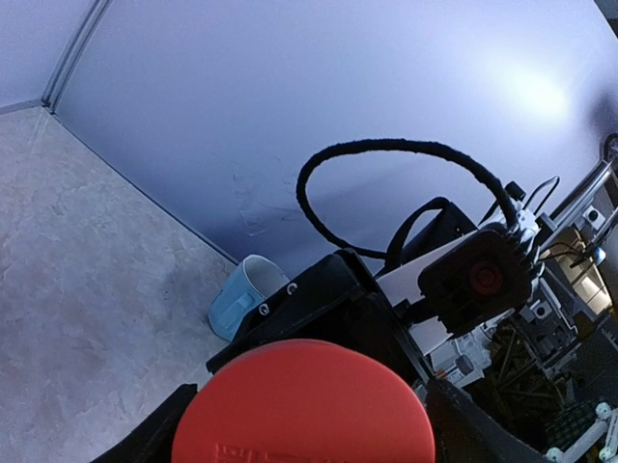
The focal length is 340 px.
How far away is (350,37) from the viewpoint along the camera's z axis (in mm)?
517

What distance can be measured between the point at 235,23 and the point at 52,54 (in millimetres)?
368

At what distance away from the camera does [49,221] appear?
0.362 metres

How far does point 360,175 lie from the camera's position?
0.619 meters

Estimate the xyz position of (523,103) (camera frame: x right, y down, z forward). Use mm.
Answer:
(417, -251, 543)

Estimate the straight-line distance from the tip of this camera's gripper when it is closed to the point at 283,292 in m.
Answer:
0.074

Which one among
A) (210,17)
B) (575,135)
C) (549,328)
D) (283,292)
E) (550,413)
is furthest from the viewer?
(549,328)

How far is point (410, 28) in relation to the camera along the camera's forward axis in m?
0.503

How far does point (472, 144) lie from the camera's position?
0.585 m

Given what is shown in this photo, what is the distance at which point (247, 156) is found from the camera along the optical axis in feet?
2.014

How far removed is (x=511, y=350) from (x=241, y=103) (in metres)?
3.966

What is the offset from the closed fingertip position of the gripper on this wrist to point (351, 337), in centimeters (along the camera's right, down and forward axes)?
(1.9, 0.1, 6.8)

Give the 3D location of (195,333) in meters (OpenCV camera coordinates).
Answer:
(-0.154, 0.136, 0.427)

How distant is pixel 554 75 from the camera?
0.511 meters

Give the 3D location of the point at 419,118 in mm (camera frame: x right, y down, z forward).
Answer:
(197, -206, 572)

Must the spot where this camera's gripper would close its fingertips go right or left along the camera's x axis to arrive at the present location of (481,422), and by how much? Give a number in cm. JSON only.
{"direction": "right", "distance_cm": 3.9}

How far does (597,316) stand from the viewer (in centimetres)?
269.3

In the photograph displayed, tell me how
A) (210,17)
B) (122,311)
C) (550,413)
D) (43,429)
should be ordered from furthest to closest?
(550,413), (210,17), (122,311), (43,429)

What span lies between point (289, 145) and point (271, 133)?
38mm

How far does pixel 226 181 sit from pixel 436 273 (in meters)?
0.552

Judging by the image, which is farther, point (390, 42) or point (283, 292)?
point (390, 42)

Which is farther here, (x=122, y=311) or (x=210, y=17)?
(x=210, y=17)

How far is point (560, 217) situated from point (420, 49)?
18.86 inches

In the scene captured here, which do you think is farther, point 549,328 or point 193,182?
point 549,328

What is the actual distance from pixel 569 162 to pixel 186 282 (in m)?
0.790

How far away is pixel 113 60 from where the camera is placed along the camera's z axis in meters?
0.533

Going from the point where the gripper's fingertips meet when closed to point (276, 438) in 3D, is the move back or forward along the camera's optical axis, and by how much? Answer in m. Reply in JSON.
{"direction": "back", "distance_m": 0.038}
